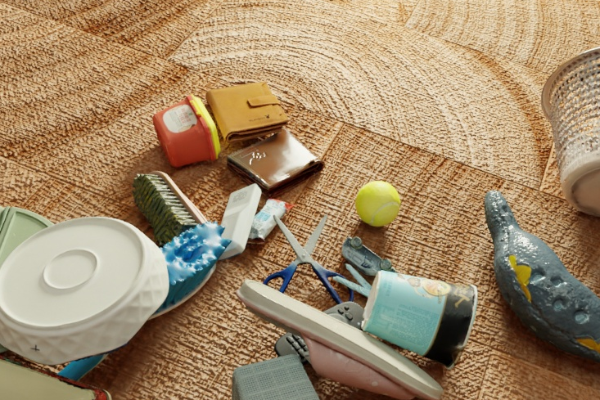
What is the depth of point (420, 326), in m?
0.870
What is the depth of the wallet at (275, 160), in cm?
114.3
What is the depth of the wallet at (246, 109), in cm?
119.8
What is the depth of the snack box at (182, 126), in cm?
112.7
